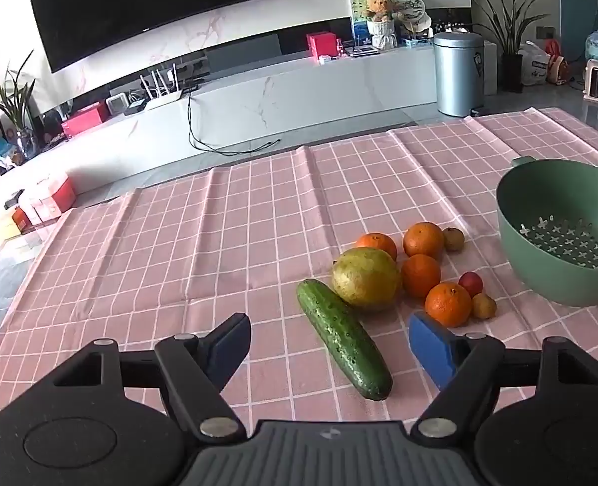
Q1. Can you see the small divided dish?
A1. no

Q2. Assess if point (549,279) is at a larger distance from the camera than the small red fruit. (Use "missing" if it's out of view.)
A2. no

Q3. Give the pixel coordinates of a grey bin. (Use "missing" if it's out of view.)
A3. (458,72)

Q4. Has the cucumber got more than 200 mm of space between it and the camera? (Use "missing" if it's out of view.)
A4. yes

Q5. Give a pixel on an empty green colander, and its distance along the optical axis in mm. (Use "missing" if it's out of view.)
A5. (576,232), 364 mm

